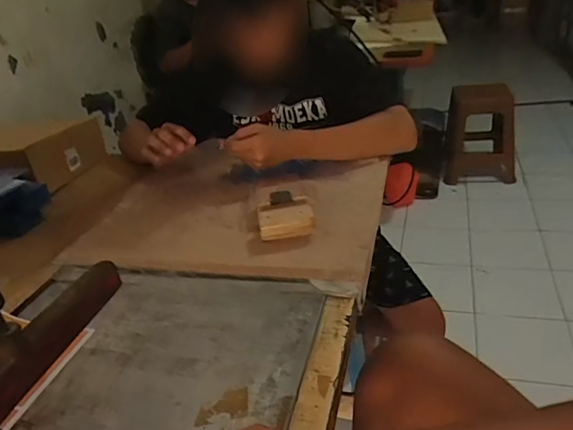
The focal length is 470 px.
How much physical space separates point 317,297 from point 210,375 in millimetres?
158

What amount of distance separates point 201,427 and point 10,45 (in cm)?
208.2

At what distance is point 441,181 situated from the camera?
8.987ft

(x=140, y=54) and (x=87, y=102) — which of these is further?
(x=140, y=54)

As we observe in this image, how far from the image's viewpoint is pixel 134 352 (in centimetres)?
53.4

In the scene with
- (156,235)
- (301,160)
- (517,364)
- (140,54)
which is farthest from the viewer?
(140,54)

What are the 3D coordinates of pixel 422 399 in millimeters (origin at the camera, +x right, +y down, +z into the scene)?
(148, 201, 514)

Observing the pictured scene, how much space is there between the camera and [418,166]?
2619 mm

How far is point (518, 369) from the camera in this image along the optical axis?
5.700ft

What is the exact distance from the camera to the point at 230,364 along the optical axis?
0.49 metres

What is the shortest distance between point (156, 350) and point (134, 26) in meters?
2.39

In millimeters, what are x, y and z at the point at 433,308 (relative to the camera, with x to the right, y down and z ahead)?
(341, 217, 1090)

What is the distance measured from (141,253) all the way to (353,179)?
38.8 centimetres

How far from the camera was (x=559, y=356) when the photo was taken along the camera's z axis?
1.71 m

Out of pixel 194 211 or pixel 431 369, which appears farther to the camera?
pixel 194 211

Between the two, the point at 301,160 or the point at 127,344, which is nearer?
the point at 127,344

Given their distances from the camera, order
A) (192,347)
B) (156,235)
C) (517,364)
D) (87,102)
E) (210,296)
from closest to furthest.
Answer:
(192,347) < (210,296) < (156,235) < (517,364) < (87,102)

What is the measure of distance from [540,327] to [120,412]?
5.585 ft

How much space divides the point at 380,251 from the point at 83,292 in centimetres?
79.3

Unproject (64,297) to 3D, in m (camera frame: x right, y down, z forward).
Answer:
(-0.204, 0.076, 0.432)

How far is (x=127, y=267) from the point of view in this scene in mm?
677

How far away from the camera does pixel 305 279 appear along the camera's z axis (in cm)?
60.1

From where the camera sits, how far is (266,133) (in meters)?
0.81
